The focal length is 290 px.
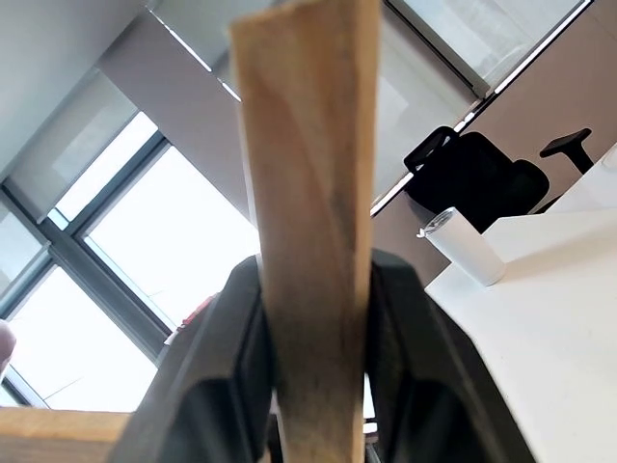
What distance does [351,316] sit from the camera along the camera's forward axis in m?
0.068

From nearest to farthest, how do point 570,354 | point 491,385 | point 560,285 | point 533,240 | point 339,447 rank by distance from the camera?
point 491,385 < point 339,447 < point 570,354 < point 560,285 < point 533,240

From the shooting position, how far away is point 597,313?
37.9 centimetres

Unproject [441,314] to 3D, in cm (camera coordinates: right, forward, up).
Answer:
(2.7, 6.3, -1.5)

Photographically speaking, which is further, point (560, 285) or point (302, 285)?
point (560, 285)

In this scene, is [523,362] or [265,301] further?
[523,362]

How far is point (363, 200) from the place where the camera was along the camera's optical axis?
6.1 centimetres

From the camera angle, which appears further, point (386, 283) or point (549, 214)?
point (549, 214)

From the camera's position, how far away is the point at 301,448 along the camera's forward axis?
0.084 m

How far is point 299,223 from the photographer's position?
62 mm

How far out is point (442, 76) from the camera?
1759 mm

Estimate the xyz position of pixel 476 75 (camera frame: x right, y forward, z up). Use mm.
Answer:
(964, 1736, 1002)

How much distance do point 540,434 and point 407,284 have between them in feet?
1.273

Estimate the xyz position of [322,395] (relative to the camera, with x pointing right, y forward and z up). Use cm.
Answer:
(0.2, 7.7, -4.0)

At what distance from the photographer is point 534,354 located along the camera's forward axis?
40.7 centimetres

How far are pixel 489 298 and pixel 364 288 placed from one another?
633 mm

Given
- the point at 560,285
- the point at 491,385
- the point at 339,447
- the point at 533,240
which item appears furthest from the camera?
the point at 533,240

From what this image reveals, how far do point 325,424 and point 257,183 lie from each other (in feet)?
0.220

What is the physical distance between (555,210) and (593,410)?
1.705ft

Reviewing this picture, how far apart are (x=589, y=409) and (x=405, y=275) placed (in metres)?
0.379

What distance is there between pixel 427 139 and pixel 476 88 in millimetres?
520

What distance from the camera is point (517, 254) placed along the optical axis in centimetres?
64.4

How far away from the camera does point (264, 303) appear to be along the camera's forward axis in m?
0.069
